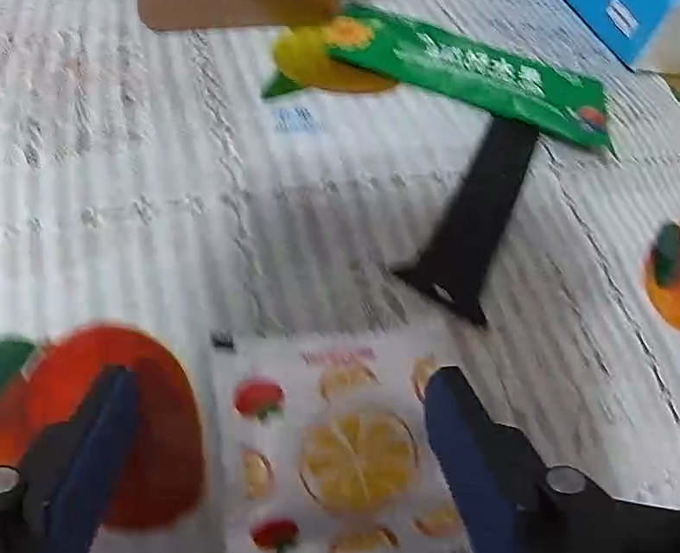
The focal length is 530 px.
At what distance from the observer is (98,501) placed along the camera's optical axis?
80 millimetres

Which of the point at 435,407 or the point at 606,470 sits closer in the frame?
the point at 435,407

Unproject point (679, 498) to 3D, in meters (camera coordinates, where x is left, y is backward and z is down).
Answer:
(-0.114, -0.138, 0.074)

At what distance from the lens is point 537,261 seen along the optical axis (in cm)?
17.0

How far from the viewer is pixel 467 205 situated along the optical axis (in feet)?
0.56

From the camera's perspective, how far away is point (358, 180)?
165mm

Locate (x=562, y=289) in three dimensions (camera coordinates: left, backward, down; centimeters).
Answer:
(-7.4, -16.7, 0.5)

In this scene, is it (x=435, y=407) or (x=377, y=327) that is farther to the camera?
(x=377, y=327)

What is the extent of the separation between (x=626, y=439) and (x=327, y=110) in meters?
0.15

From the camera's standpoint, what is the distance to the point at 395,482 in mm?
124

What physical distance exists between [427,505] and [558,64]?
0.701ft

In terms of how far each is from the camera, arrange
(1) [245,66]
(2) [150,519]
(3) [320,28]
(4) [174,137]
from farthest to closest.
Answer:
(3) [320,28]
(1) [245,66]
(4) [174,137]
(2) [150,519]

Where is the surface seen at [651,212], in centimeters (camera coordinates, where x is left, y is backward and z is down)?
(-13.5, -19.9, -2.5)

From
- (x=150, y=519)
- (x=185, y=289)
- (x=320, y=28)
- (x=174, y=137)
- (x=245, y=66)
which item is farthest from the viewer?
(x=320, y=28)

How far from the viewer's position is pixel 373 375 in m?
0.14

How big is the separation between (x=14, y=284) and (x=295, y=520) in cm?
9.3

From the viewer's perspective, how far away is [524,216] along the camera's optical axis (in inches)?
6.97

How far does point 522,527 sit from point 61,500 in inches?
2.68

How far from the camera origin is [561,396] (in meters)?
0.15

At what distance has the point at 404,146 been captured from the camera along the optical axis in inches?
6.99

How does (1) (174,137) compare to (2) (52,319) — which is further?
(1) (174,137)

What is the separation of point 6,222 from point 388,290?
0.11 metres
